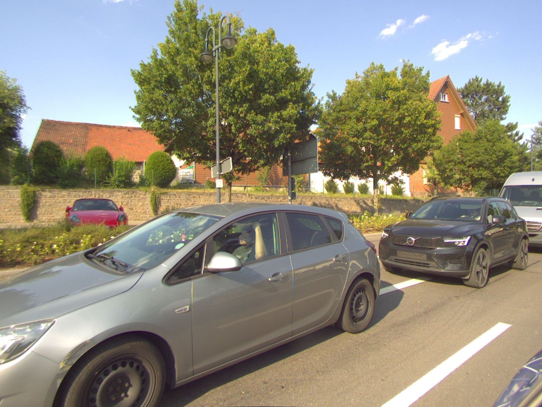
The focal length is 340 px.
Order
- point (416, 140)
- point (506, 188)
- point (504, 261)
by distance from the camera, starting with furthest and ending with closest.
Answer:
point (416, 140) → point (506, 188) → point (504, 261)

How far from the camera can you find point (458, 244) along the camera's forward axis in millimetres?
5902

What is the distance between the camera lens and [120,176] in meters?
21.3

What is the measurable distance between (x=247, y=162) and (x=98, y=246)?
11.4 m

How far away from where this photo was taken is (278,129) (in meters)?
12.1

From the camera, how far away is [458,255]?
5865 mm

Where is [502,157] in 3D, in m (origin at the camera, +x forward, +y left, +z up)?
(23.10, -15.69, 2.98)

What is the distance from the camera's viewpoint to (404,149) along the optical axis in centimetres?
1945

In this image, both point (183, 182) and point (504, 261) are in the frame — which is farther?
point (183, 182)

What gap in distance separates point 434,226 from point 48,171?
2117cm

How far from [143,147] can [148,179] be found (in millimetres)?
18775

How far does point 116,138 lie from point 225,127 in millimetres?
30144

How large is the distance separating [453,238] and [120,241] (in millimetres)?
5332

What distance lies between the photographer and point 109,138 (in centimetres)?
3914

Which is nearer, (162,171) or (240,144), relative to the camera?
(240,144)

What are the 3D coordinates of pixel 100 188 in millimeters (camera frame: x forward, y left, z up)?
(20266, 10383, 916)

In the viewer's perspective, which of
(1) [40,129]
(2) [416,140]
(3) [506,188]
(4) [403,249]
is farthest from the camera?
(1) [40,129]

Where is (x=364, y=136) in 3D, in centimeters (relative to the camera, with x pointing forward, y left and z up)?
(1693, -468, 325)

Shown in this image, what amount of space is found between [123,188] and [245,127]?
1177 centimetres

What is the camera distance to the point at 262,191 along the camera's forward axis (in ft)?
86.1

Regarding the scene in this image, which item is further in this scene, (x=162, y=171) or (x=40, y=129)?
(x=40, y=129)

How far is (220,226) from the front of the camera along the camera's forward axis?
282 centimetres

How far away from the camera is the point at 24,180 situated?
19.1m
